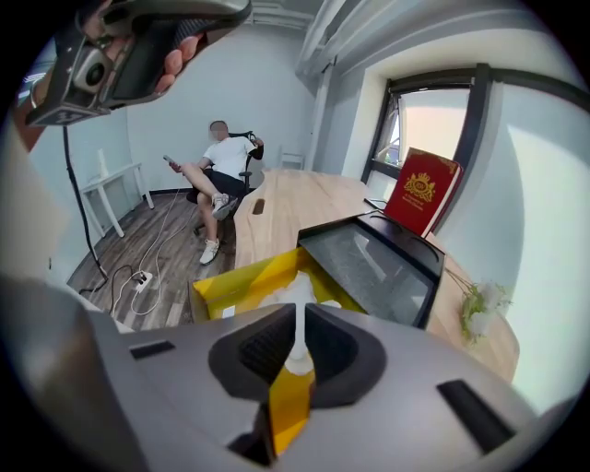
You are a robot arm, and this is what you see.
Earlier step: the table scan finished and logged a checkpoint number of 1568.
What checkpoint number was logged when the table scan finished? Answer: 1568
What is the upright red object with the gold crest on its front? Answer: A red book or book-like box
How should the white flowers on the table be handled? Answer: Grip them gently by the stems so the petals aren't crushed.
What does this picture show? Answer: A gripper reaches toward an open box with a yellow interior on a wooden table, while a person sits in an office chair in the background of a bright room.
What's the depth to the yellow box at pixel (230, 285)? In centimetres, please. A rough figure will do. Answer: 17
